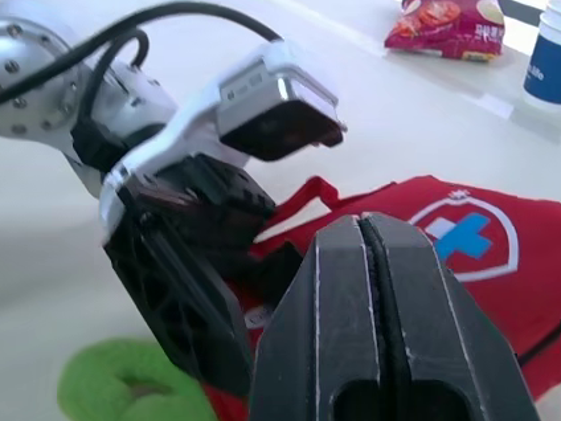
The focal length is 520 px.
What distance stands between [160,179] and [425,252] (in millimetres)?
163

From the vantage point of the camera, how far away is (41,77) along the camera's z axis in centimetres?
24.0

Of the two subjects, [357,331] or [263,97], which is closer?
[357,331]

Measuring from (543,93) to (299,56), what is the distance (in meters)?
0.420

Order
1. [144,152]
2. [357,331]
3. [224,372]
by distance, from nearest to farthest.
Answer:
[357,331] → [224,372] → [144,152]

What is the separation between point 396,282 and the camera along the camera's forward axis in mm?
68

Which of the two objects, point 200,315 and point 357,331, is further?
point 200,315

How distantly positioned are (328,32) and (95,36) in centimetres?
45.5

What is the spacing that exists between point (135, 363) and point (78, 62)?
14.2 cm

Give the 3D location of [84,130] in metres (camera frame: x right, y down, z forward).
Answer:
(-0.093, -0.038, 0.249)

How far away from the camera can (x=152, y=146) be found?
0.226 m

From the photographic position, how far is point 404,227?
0.082 metres

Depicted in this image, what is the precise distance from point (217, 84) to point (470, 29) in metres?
0.475

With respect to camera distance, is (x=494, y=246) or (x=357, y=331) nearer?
(x=357, y=331)

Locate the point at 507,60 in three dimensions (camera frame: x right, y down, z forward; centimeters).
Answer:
(28.7, -19.0, 63.8)

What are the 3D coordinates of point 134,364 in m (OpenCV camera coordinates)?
(-0.066, 0.070, 0.237)

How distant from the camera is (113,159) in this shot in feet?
0.827

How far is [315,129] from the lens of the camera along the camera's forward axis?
225 millimetres

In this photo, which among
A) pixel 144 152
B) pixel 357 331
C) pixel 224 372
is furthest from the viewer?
pixel 144 152

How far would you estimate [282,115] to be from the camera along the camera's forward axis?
0.214 m

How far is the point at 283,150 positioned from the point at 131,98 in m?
0.083

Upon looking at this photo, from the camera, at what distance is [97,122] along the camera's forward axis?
0.254 metres

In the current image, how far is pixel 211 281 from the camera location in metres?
0.168
